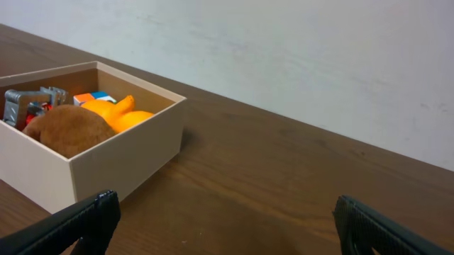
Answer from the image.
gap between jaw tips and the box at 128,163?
8.0 inches.
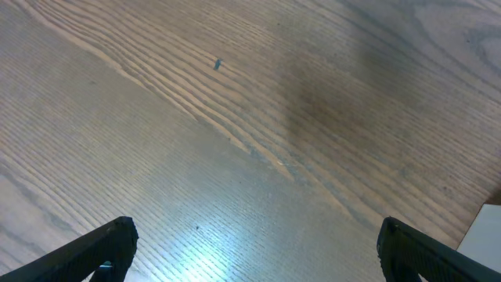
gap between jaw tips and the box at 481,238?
11.6 inches.
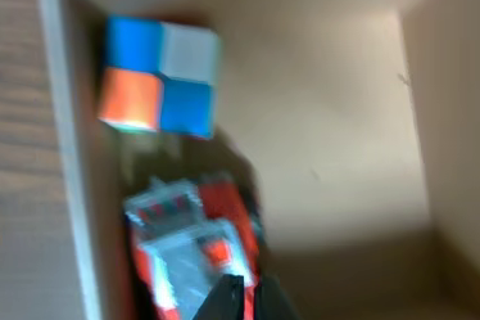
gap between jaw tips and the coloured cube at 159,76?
4.9 inches.
